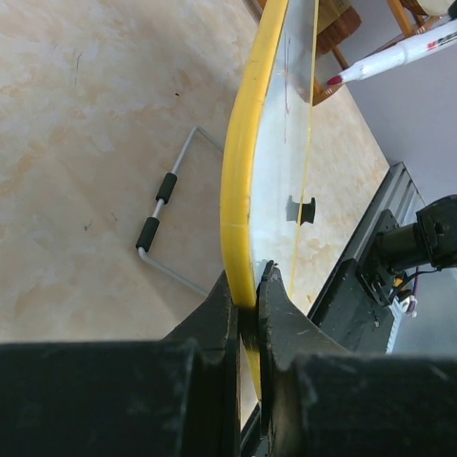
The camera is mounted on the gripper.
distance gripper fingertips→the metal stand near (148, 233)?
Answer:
150 mm
